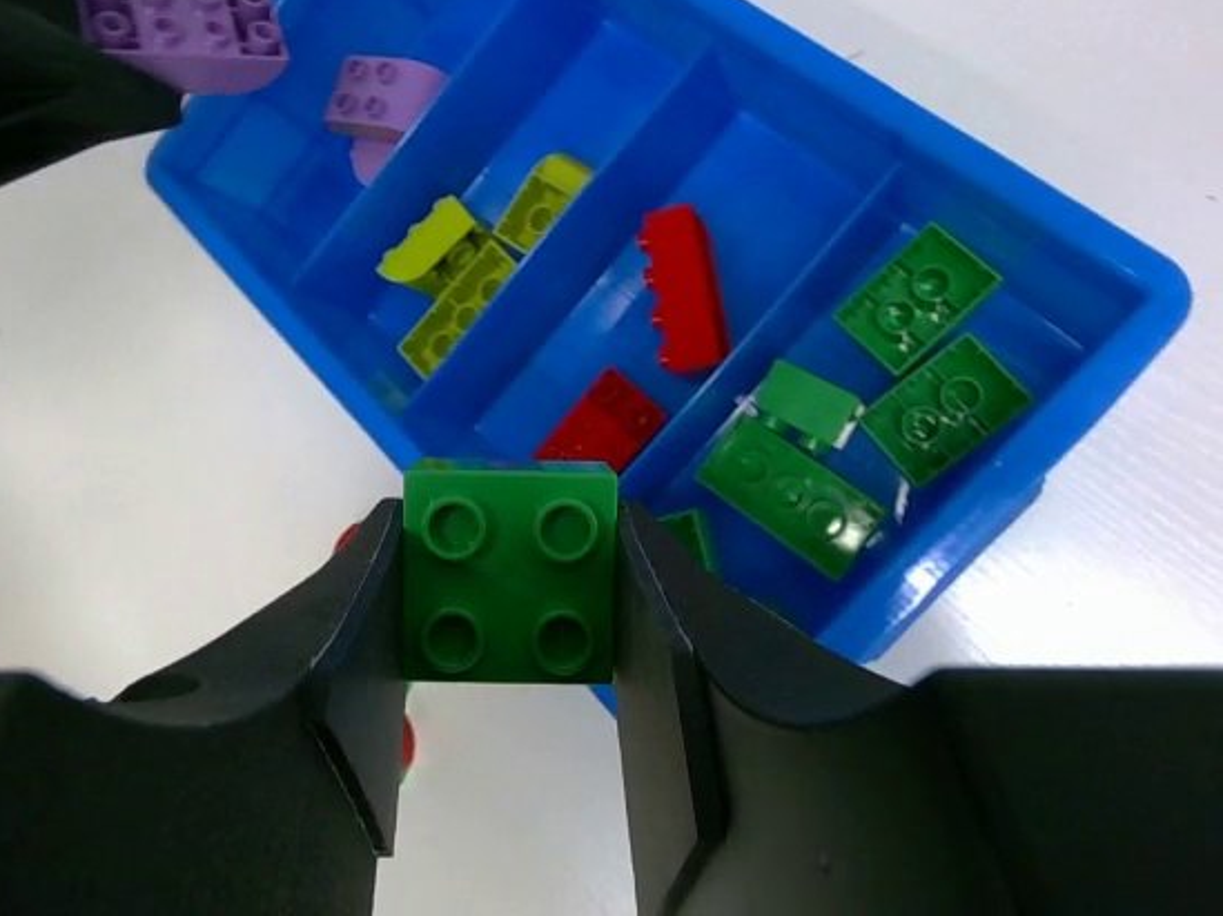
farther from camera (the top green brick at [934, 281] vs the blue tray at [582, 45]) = The blue tray.
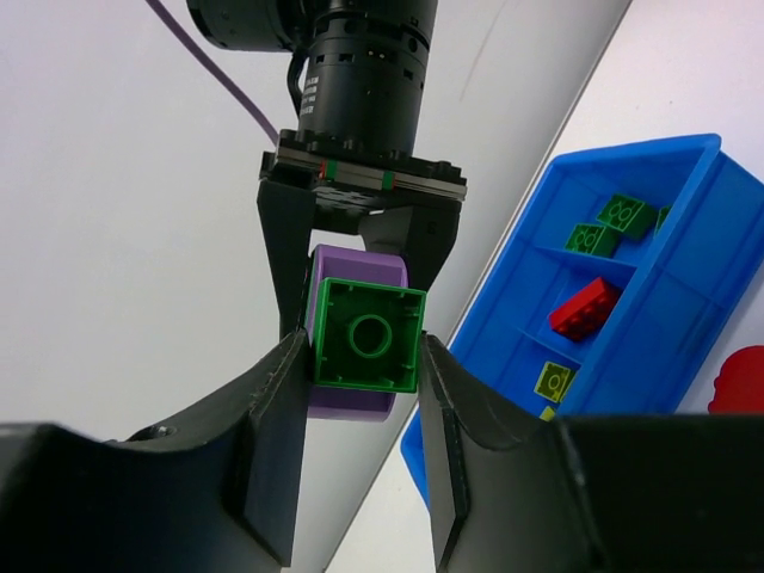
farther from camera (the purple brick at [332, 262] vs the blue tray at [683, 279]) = The blue tray.
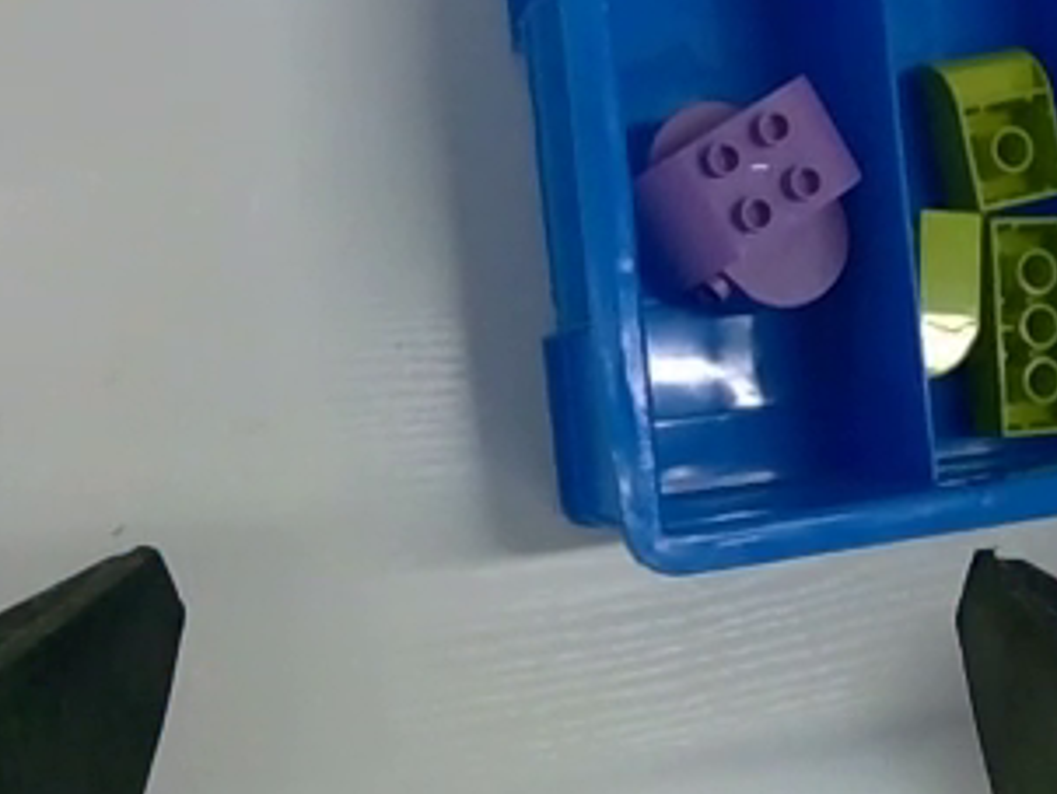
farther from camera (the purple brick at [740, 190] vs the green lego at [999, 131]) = The green lego.
